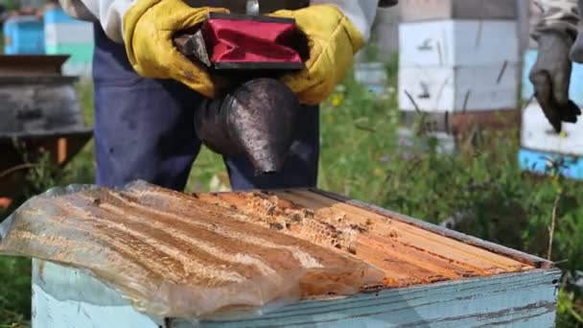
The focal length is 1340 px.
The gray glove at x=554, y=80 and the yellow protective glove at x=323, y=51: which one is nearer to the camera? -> The yellow protective glove.
